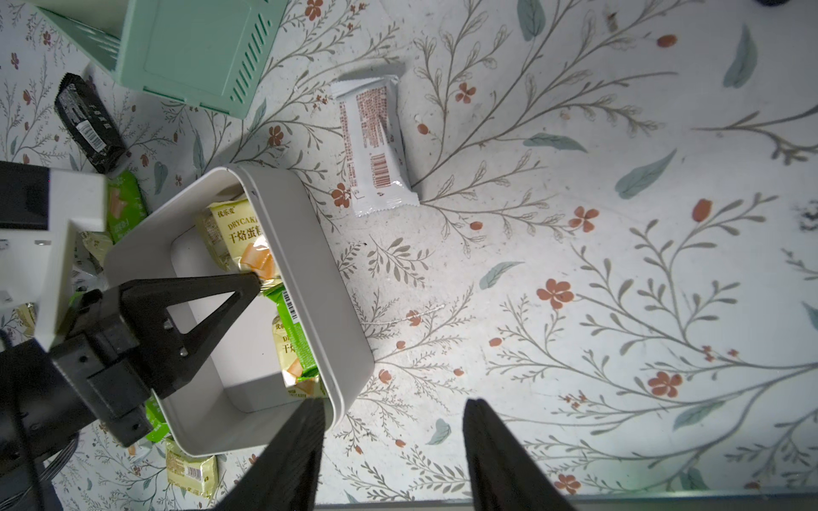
Question: teleop check: sideways distance from claw to the storage box seen at 228,412 (inches)? Number only. Positive means left.
Answer: 6.9

Question: To aim at the white packet seen at 367,98, where should the TCP go, across and up or down (inches)? Number only. Count left and up as positive.
Answer: 0.8, 3.4

Question: How far must the end effector move forward until its tips are level with the storage box seen at 228,412 (inches)? Number only.
Answer: 5.2

Question: my fingertips and the green packet seen at 126,208, less than 9.2 in apart?
Answer: no

